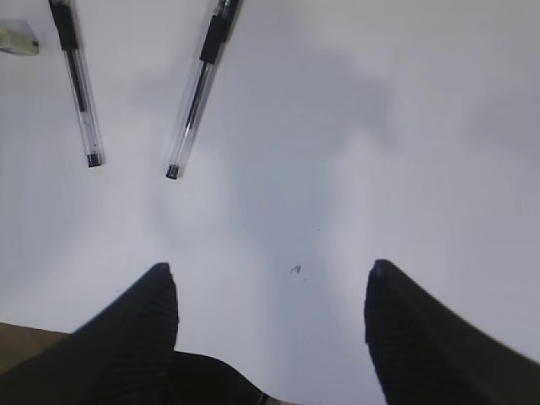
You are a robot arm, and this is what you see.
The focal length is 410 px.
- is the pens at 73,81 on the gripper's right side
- Nope.
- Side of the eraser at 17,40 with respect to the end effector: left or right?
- Left, as far as I can tell.
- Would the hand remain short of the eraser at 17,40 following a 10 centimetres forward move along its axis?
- Yep.
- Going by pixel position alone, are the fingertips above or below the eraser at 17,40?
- The fingertips appear below the eraser at 17,40 in the picture.
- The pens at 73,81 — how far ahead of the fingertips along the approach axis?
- It's 20.3 centimetres.
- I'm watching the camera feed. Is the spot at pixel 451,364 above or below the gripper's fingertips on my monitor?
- In the photo, the spot at pixel 451,364 is below the gripper's fingertips.
